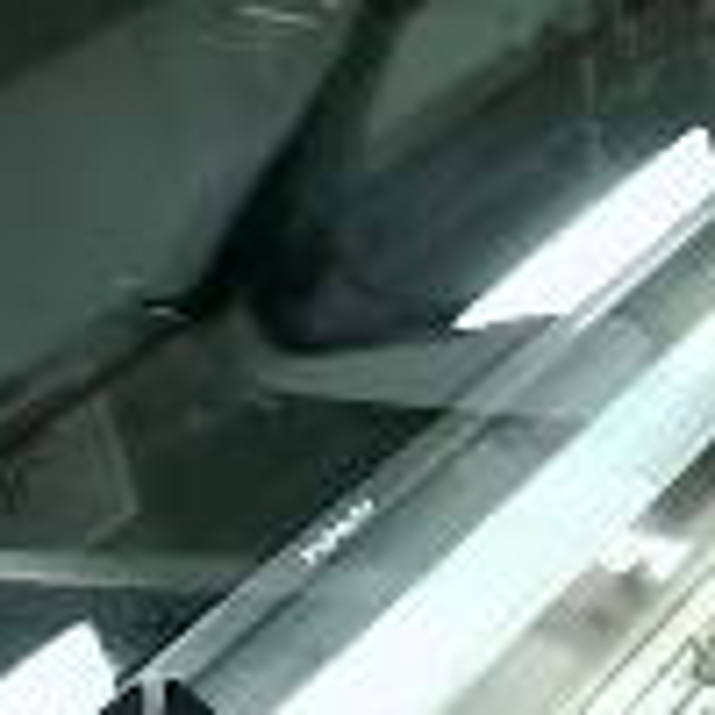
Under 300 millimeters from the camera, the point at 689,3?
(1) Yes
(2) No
2
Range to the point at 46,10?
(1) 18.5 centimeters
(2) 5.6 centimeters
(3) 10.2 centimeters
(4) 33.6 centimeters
4
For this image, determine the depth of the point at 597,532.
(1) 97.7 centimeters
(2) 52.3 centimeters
2
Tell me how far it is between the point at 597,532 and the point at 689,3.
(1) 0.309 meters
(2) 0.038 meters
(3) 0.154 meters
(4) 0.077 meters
3
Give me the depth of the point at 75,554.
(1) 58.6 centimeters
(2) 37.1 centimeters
2
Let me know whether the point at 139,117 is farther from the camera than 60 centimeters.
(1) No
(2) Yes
1
